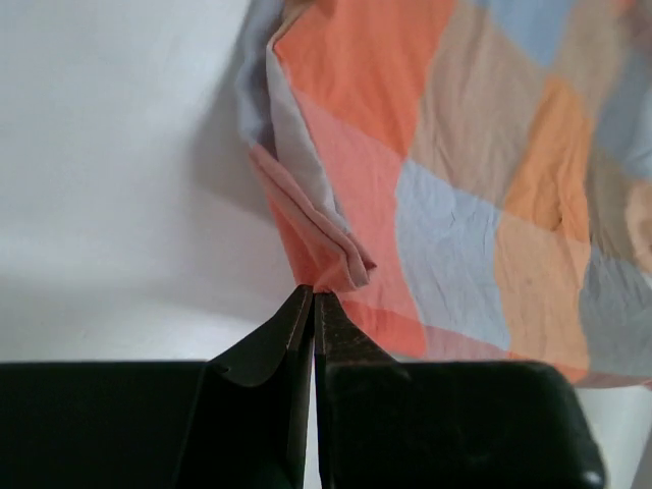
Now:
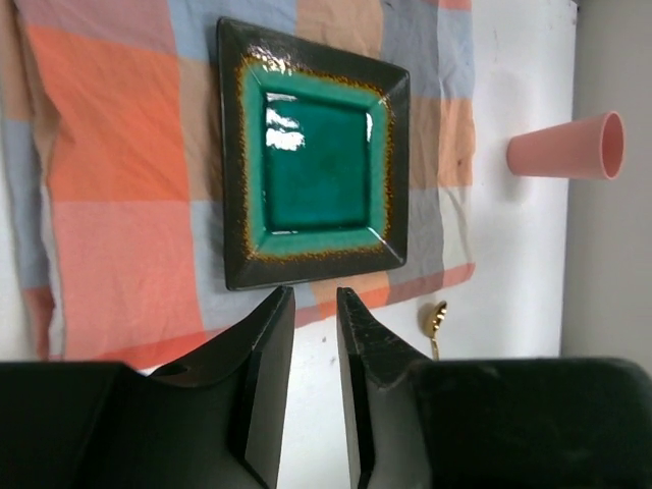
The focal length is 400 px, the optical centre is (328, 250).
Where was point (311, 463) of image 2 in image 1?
out of view
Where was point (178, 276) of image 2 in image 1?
hidden
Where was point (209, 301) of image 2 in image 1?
hidden
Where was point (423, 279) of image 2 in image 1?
hidden
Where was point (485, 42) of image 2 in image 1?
out of view
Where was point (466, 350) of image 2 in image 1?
out of view
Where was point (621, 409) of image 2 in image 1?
on the gripper
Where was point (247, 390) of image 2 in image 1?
on the gripper
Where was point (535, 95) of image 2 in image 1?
out of view
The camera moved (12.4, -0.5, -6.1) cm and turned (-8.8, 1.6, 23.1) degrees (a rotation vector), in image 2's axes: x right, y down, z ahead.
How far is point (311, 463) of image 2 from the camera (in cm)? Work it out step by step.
Match in image 1: out of view, so can't triangulate
Depth by eye ≈ 40.8 cm
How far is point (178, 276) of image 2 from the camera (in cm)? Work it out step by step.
Match in image 1: hidden, so can't triangulate
Depth by eye ≈ 30.1 cm
